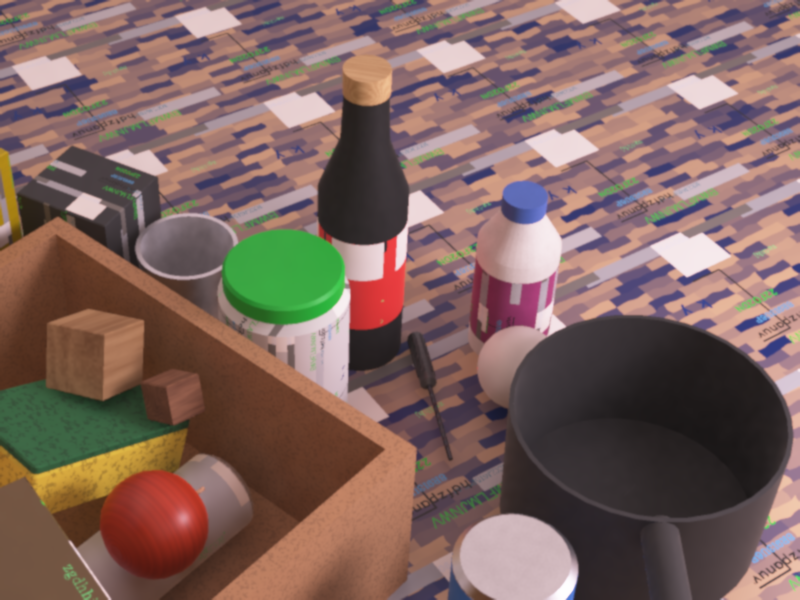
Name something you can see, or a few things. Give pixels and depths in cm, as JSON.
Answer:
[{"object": "bottle", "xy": [367, 213], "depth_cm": 96.2}, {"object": "screwdriver", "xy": [426, 377], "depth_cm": 103.8}]

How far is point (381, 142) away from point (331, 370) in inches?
5.73

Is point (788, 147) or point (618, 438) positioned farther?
point (788, 147)

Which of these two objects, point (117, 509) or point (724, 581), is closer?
point (117, 509)

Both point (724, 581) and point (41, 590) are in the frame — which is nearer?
point (41, 590)

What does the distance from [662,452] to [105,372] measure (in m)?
0.371

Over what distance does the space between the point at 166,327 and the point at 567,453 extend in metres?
0.277

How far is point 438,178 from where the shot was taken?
122.1 centimetres

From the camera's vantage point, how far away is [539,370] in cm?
96.1

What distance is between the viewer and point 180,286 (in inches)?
38.57

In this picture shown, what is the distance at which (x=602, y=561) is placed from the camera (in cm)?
88.0

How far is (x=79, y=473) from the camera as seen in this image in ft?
2.828

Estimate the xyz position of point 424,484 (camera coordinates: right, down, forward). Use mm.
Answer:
(16, 120, 983)

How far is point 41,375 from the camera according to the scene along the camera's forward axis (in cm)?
102.3

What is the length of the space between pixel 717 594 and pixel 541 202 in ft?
0.894

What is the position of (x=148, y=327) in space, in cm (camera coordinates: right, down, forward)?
(-15.8, 1.7, 95.0)

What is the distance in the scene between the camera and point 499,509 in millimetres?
970

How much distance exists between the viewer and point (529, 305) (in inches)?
40.48
